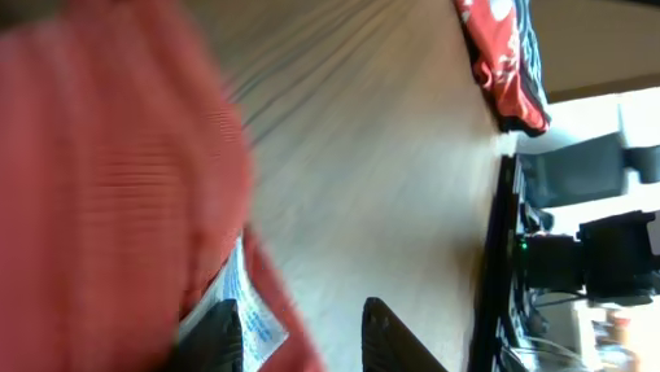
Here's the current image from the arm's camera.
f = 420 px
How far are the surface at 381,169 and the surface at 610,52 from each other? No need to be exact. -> Roughly 0.78 meters.
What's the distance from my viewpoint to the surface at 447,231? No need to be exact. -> Roughly 0.39 meters.
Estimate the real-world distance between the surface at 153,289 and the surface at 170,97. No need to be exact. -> Roughly 0.06 meters.
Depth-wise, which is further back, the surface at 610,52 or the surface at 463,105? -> The surface at 610,52.
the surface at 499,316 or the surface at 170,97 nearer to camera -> The surface at 170,97.
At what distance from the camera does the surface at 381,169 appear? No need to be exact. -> Roughly 0.28 meters.
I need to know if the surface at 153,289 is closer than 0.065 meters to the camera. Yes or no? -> No.
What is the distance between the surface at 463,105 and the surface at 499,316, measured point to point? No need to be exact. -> Roughly 0.23 meters.
